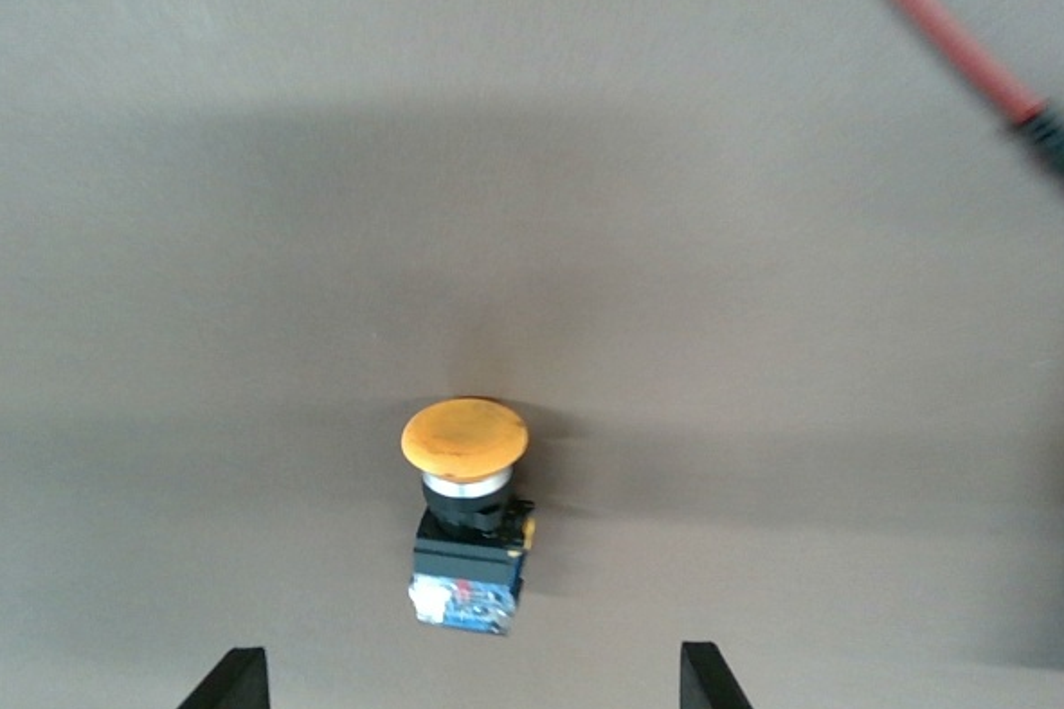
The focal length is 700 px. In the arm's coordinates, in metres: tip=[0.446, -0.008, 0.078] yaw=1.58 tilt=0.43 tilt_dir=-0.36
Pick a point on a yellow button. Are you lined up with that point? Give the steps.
Yellow button: at (463, 438)
Spot straight below the gripper: (533, 459)
Gap right in the image: about -0.018 m
Gap up in the image: about 0.021 m
Image right, in the arm's axes = (cos(yaw), sin(yaw)) = (cos(1.58), sin(1.58)) = (-0.009, 1.000)
Image up, in the arm's axes = (-sin(yaw), cos(yaw)) = (-1.000, -0.009)
Move = gap right * image right + gap up * image up = -0.018 * (-0.009, 1.000) + 0.021 * (-1.000, -0.009) = (-0.021, -0.018) m
Target = tip + move = (0.446, -0.008) + (-0.021, -0.018) = (0.425, -0.026) m
Distance to move = sqrt((-0.021)^2 + (-0.018)^2) = 0.028 m
Lined up (within 0.02 m)? 0.028 >= 0.02, so no
